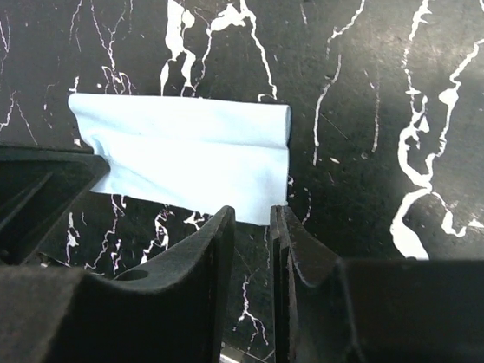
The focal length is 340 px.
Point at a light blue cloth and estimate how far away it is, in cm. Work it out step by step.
Pixel: (203, 156)
Opposite edges: (173, 204), (181, 97)
Size in the image = √((181 - 173)² + (204 - 97)²) = 107 px
Physical size ≈ 6.5 cm
Depth = focal length · physical size / size in the image = 340 · 6.5 / 107 = 20.7 cm
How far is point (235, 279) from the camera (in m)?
0.20
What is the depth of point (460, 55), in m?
0.14
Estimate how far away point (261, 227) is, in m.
0.19
